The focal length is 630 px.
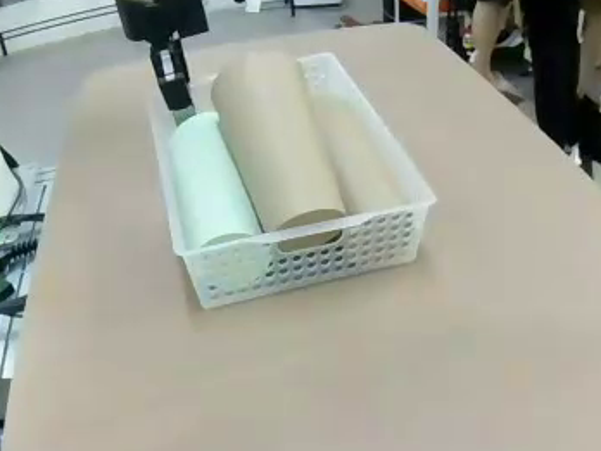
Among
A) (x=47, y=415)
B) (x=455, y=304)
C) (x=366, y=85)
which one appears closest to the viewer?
(x=47, y=415)

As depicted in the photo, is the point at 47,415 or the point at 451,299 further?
the point at 451,299

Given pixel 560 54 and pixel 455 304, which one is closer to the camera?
pixel 455 304

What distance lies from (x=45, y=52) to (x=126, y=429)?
3949 mm

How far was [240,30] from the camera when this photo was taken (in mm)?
3608

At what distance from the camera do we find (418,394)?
1.400 ft

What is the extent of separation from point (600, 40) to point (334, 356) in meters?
2.175

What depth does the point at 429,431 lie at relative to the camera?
0.401 metres

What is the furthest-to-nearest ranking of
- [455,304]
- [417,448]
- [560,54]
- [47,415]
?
[560,54] > [455,304] > [47,415] > [417,448]

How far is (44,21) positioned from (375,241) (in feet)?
13.128

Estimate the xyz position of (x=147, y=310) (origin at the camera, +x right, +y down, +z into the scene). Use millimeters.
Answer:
(-130, 70, 521)

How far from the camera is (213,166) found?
21.00 inches

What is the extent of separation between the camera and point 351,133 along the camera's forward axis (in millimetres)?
576

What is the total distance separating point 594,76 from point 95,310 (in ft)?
7.483

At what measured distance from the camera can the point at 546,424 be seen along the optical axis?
1.295 feet

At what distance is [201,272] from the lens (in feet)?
1.585

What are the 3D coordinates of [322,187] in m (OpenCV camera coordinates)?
(0.016, -0.029, 0.480)

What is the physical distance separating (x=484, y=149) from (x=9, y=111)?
9.810ft

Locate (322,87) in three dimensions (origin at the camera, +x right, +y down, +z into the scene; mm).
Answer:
(24, -159, 710)

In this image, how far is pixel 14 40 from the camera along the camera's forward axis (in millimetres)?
3856

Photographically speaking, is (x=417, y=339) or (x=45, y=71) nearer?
(x=417, y=339)

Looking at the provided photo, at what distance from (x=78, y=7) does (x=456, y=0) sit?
2407 mm

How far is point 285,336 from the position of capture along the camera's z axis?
1.586ft
